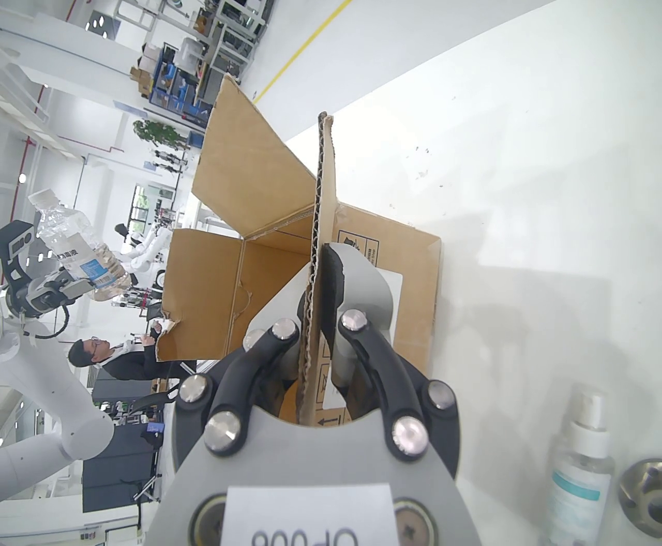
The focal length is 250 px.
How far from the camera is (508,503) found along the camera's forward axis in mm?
206

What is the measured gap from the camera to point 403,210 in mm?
372

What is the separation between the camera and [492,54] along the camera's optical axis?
285mm

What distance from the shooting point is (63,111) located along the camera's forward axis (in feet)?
17.16

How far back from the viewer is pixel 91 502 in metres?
3.52

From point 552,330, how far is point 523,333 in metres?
0.02

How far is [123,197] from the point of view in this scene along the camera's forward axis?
6.15 meters

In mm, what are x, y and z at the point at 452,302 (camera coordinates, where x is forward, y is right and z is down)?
(288, 155, 46)

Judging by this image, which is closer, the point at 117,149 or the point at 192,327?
the point at 192,327

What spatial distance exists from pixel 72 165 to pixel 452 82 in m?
8.58

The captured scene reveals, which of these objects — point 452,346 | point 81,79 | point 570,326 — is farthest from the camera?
point 81,79

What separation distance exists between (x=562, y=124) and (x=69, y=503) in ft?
25.73

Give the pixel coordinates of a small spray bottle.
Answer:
[577, 466]

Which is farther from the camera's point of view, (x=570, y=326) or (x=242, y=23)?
(x=242, y=23)

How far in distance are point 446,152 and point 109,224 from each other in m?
7.94

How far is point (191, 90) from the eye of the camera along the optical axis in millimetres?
4714

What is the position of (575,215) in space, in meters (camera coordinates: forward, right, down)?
(0.205, 0.230, -0.044)

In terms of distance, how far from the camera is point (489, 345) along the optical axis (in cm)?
24.8
